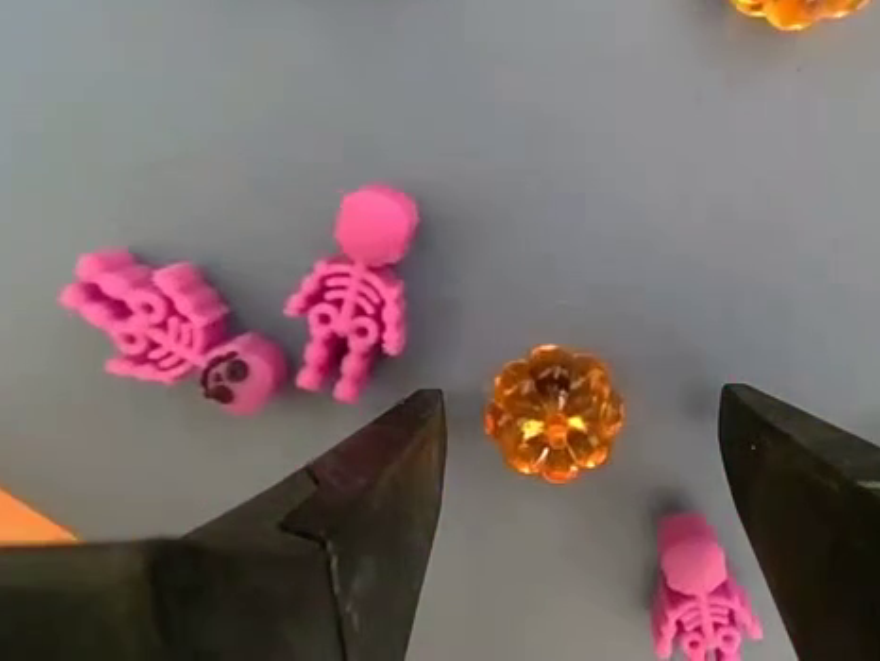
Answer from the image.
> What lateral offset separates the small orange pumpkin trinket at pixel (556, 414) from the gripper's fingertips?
Left by 0.5 centimeters
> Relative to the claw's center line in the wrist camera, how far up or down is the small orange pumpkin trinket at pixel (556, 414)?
Up by 0.5 centimeters
